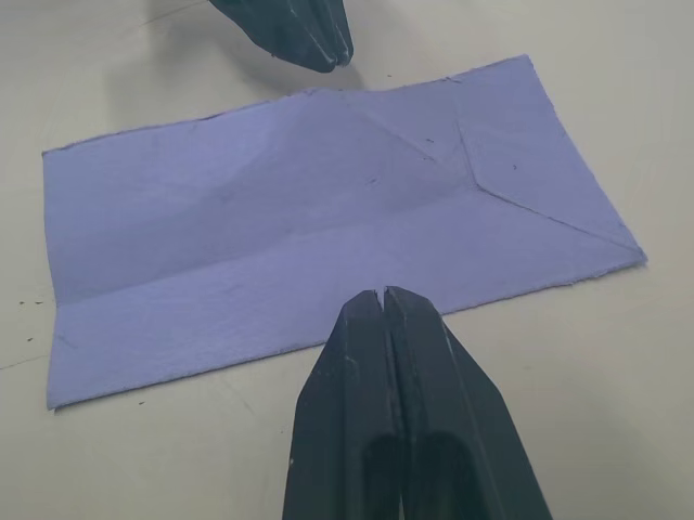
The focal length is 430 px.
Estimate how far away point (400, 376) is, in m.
0.068
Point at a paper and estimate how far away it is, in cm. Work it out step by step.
Location: (213, 241)
Edges: (53, 278), (578, 154)
Size in the image = sqrt((578 - 53)**2 + (278 - 154)**2) = 539 px
True size ~ 15.0 cm
Distance = focal length * true size / size in the image = 430 * 15.0 / 539 = 12.0 cm
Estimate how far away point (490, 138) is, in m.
0.125
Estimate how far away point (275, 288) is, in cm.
10.9
